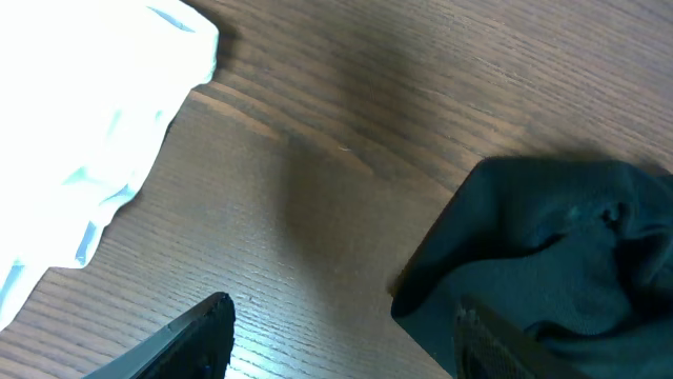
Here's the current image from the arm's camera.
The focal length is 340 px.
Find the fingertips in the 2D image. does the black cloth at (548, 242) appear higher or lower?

Higher

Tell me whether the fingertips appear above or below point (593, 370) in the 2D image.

Above

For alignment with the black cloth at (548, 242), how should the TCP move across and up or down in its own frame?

Right: 13.4 centimetres and down: 5.3 centimetres

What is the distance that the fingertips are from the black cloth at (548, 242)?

About 18.0 centimetres

